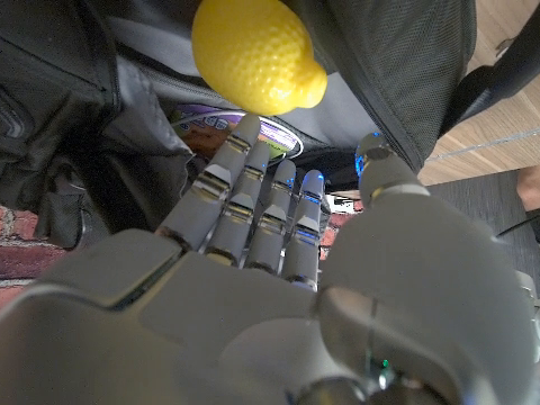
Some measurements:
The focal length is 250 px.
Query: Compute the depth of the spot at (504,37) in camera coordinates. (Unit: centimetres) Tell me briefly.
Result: Approximately 23.0 cm.
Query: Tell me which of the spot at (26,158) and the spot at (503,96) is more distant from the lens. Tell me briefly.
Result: I think the spot at (26,158).
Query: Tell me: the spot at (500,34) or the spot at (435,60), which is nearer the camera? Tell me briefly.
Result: I'd say the spot at (435,60).
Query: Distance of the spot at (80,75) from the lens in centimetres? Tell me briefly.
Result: Maybe 13.4 cm.
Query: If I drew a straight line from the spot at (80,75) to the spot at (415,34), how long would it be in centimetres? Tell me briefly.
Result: The distance is about 17.3 cm.
